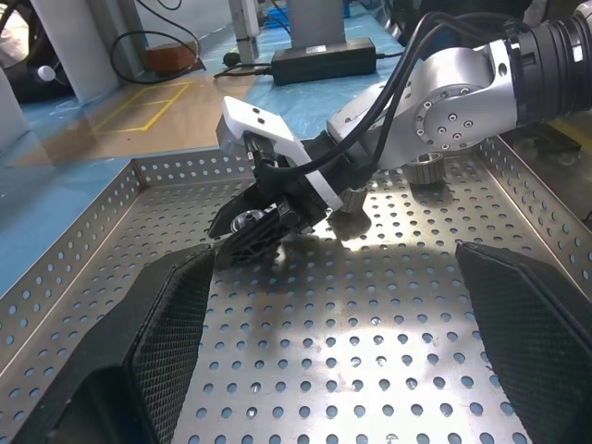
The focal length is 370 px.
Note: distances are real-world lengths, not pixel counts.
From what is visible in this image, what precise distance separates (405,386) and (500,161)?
243mm

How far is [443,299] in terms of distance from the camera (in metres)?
0.241

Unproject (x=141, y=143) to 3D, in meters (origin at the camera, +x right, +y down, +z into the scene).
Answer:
(-0.232, -0.125, 0.552)

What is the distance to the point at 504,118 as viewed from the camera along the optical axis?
0.237m

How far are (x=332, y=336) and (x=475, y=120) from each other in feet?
0.559

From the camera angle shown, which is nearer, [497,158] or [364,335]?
[364,335]

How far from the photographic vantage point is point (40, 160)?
0.557 metres

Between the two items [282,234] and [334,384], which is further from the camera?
[282,234]

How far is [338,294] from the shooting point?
0.257 m

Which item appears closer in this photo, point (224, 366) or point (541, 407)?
point (541, 407)

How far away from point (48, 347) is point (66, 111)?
67.3 centimetres

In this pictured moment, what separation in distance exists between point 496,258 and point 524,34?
213mm

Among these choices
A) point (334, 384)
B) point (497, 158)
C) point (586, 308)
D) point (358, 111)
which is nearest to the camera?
point (586, 308)

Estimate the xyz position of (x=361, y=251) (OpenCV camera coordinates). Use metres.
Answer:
(0.053, 0.020, 0.291)

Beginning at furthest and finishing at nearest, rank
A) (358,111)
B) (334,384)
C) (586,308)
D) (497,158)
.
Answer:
(497,158) → (358,111) → (334,384) → (586,308)

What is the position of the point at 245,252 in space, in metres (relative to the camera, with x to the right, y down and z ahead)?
(-0.039, 0.022, 0.289)

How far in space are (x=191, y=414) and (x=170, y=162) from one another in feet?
0.952

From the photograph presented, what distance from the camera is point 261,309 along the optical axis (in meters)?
0.256

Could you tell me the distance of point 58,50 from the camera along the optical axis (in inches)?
27.68

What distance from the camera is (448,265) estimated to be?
0.266 meters

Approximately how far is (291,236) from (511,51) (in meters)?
0.205

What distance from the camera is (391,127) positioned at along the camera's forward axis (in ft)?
0.842

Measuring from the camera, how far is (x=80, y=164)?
0.526 metres
